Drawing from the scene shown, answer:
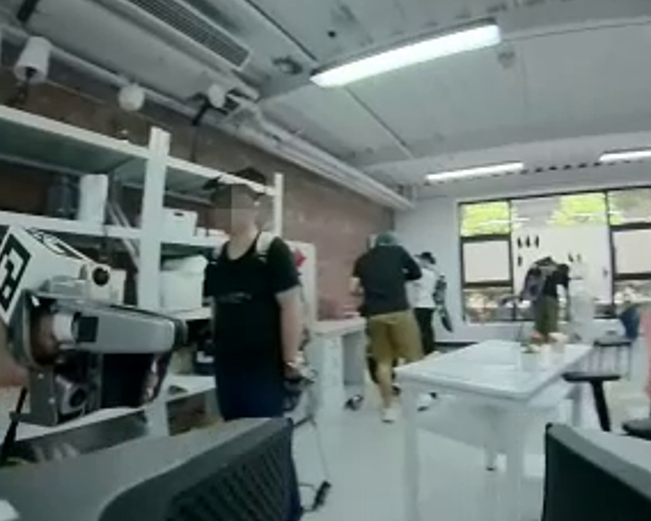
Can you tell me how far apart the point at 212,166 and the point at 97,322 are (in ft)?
9.876

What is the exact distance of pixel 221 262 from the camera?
1.599 m

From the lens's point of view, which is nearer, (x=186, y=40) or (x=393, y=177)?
(x=186, y=40)

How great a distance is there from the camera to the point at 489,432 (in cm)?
112.9

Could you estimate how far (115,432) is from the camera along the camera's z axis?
170.2 centimetres

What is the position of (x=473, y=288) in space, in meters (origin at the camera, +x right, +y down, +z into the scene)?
(2.356, 0.455, 5.200)

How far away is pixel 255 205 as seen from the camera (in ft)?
5.198

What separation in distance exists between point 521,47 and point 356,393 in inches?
141.70

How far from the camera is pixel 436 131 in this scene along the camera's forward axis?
3.773m

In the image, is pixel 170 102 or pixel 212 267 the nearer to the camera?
pixel 212 267

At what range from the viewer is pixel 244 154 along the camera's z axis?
3326 millimetres

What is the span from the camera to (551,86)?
248.9cm

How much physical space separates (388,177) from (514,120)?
233.7cm

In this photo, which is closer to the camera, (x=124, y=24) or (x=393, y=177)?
(x=124, y=24)

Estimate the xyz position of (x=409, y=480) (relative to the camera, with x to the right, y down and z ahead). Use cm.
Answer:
(33.3, 99.6, 137.5)

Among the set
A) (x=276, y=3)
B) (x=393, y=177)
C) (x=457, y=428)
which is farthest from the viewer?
(x=393, y=177)

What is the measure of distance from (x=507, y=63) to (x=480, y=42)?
912 millimetres

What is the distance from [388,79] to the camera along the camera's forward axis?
2.782m

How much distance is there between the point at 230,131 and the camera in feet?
10.067

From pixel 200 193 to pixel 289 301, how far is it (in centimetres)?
151.1

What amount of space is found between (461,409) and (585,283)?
4.241m

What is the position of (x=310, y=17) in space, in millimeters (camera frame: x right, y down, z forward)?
(-168, -1621, 2084)

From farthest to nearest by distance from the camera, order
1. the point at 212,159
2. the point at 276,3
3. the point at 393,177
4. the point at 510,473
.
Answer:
the point at 393,177
the point at 212,159
the point at 276,3
the point at 510,473
